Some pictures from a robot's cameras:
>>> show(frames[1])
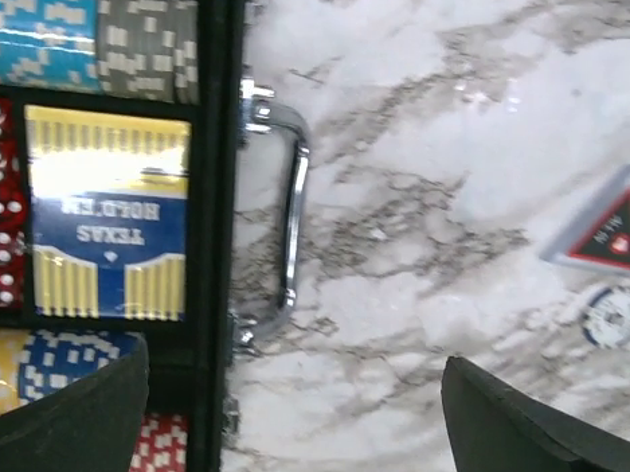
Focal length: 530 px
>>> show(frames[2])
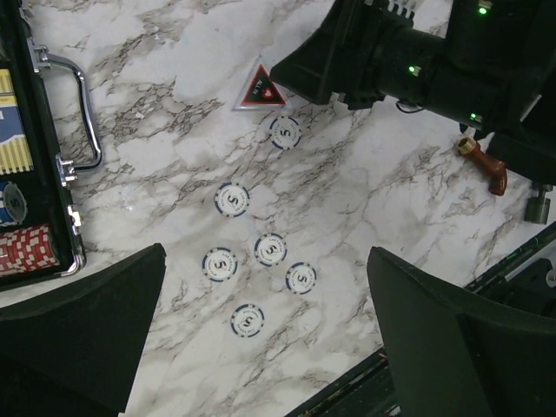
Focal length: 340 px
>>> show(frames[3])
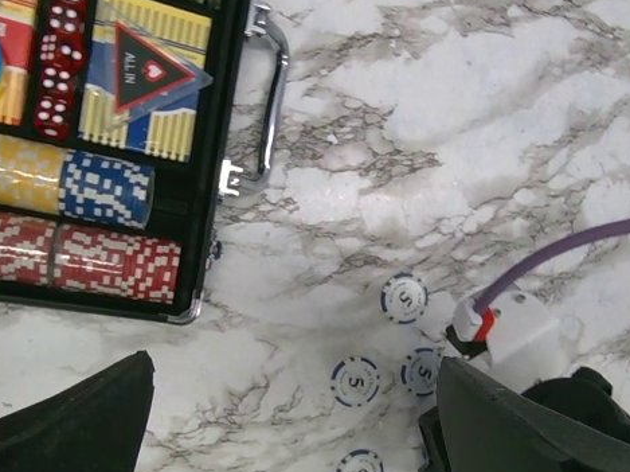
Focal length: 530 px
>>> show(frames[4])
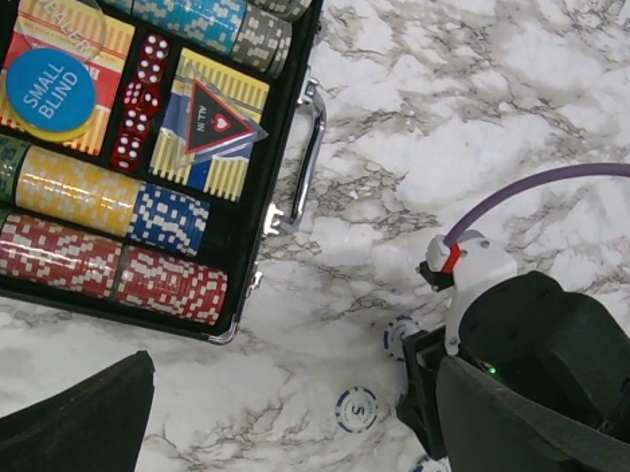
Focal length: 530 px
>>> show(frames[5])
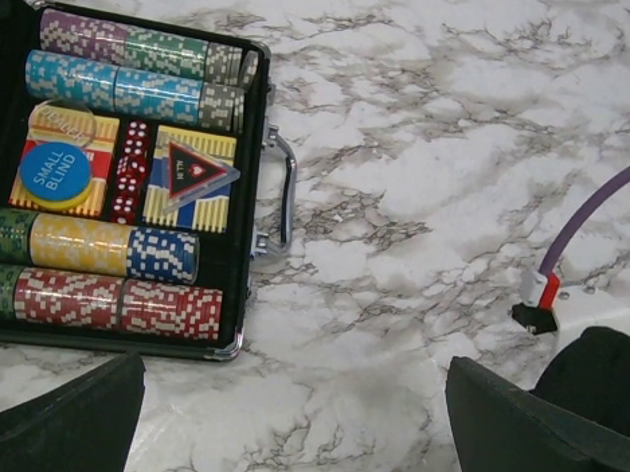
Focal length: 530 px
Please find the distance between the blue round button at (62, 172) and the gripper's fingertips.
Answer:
13.2 in
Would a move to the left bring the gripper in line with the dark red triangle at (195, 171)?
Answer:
yes
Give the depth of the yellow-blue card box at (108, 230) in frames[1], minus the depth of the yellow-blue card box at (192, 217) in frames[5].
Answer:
-7.5 in
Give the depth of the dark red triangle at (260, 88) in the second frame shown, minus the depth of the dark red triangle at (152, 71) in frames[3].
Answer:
3.1 in
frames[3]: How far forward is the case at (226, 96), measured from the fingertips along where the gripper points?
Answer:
9.0 in
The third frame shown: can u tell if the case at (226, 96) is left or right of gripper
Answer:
left
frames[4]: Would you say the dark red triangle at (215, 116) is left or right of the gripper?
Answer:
left
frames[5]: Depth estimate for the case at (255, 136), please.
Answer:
17.9 in
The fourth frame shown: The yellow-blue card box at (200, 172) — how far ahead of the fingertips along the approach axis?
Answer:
8.9 in
